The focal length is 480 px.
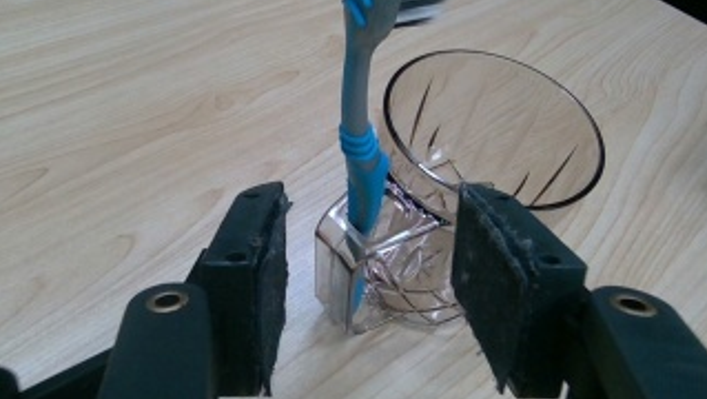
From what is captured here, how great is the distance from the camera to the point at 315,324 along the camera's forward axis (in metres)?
0.22

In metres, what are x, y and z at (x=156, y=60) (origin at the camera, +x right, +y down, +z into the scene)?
(-0.130, -0.091, 0.305)

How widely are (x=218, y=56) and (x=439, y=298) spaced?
220 millimetres

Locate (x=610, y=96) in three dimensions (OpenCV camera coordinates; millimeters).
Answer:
(188, -76, 361)

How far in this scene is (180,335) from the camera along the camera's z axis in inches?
2.43

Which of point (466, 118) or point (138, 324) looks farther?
point (466, 118)

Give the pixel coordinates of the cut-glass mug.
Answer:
(477, 176)

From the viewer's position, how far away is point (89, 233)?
22.5 cm

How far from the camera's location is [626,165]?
31.7 centimetres

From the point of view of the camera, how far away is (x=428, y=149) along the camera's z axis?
235 millimetres

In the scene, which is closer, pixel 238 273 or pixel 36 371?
pixel 238 273

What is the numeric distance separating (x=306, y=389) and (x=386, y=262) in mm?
70

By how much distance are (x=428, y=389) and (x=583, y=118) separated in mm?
126

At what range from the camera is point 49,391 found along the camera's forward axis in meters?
0.06

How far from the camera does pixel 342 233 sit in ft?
0.50

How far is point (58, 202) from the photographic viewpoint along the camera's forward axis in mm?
231

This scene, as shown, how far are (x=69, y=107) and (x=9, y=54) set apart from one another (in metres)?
0.07

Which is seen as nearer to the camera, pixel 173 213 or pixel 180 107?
pixel 173 213

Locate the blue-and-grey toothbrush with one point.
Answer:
[362, 140]
